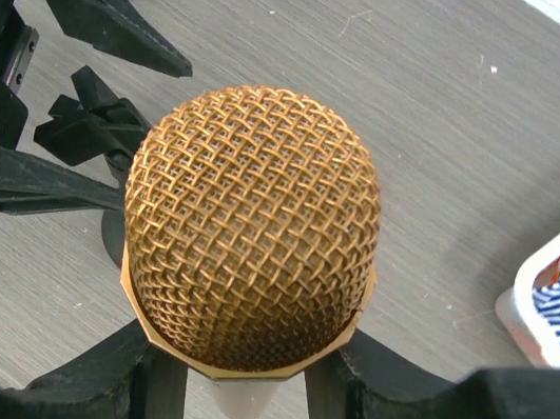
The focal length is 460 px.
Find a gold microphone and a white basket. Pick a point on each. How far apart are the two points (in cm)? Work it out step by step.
Gold microphone: pixel (254, 186), depth ≈ 7.5 cm
White basket: pixel (527, 326), depth ≈ 35.2 cm
Offset across the image ≈ 22.4 cm
Depth offset = 35.2 − 7.5 = 27.7 cm
Total distance = √(offset across the image² + depth offset²) = √(22.4² + 27.7²) = 35.6 cm
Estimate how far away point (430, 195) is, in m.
0.478
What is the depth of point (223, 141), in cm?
7.7
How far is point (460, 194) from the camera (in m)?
0.481
